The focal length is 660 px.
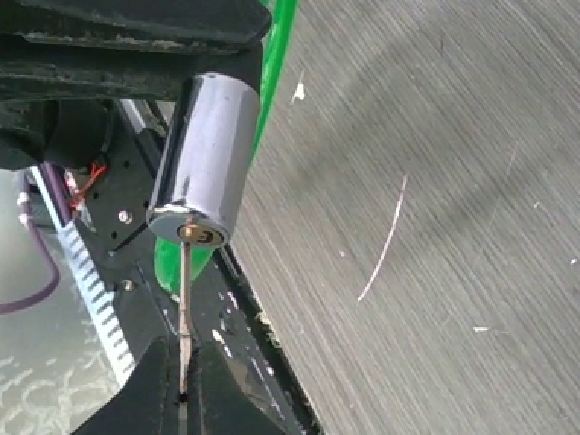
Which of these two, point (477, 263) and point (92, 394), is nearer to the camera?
point (477, 263)

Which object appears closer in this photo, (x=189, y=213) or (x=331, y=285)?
(x=189, y=213)

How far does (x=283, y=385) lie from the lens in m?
0.429

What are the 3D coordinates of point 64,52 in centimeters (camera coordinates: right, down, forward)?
(-5.9, -4.3, 17.0)

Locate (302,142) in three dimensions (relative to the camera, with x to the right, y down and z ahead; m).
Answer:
(0.006, -0.049, 0.444)

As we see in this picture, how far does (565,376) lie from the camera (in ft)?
1.145

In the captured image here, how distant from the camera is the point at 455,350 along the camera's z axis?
0.378 metres

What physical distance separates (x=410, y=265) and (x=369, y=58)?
132mm

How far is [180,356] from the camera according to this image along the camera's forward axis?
127 mm

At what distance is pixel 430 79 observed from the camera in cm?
40.7

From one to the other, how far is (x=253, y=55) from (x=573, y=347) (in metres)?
0.255

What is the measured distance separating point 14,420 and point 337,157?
1.222 ft

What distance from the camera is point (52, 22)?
151mm

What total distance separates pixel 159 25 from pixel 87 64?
0.085 feet

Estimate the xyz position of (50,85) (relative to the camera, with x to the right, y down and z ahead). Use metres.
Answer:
(-0.064, -0.035, 0.173)

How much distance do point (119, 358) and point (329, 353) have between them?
180 mm

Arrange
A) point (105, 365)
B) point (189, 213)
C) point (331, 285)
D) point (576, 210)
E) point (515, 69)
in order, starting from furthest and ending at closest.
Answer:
point (105, 365) → point (331, 285) → point (515, 69) → point (576, 210) → point (189, 213)

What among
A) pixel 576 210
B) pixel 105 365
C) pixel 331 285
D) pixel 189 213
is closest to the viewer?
pixel 189 213

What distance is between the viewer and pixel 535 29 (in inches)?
14.99

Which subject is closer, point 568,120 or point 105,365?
point 568,120

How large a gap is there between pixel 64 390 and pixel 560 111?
0.412 metres

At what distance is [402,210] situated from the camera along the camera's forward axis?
40.4cm

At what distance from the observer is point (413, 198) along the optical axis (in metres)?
0.401
